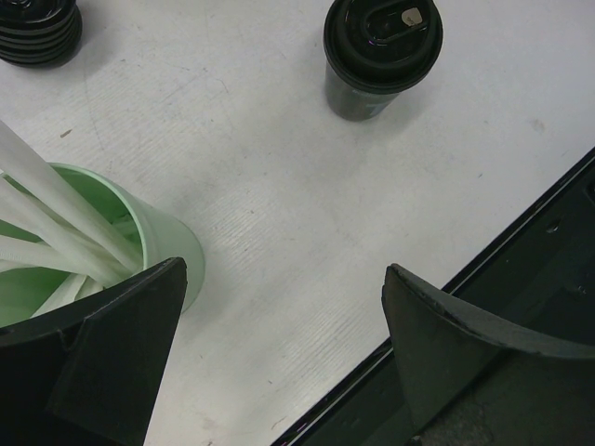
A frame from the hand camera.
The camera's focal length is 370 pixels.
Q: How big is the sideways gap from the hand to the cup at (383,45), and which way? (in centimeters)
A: 7 centimeters right
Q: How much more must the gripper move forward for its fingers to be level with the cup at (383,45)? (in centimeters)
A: 18 centimeters
